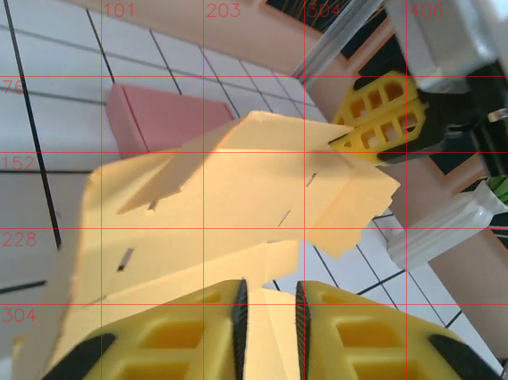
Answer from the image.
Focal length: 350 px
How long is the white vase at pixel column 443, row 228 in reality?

18.2 cm

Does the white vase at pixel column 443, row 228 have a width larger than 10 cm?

No

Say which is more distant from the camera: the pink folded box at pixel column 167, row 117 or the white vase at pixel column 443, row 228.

The white vase

